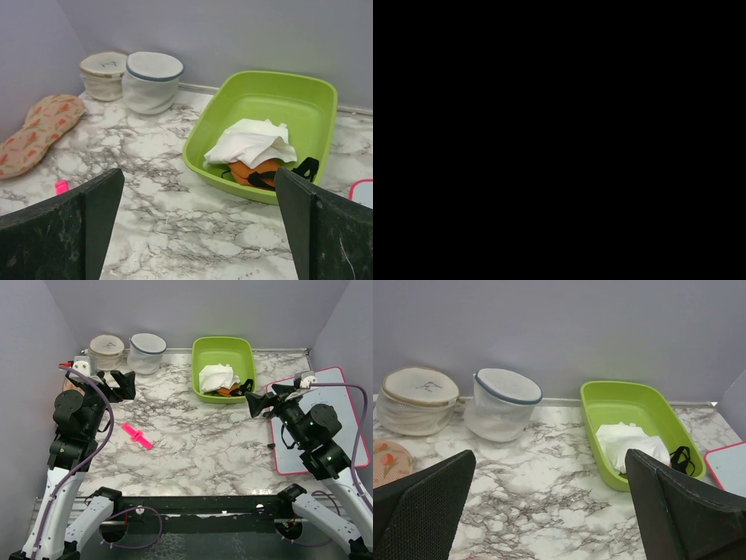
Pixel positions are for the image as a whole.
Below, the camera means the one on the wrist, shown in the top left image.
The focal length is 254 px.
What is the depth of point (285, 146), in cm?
54.5
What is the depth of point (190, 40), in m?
0.714
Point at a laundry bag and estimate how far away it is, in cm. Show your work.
Location: (103, 82)
Edge pixels: (99, 99), (104, 53)
Size in pixels = sqrt((104 - 99)**2 + (99 - 53)**2) = 46 px
Physical size ~ 15.2 cm
Distance from the camera = focal length * physical size / size in pixels = 254 * 15.2 / 46 = 83.9 cm
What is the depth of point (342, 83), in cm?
62.6
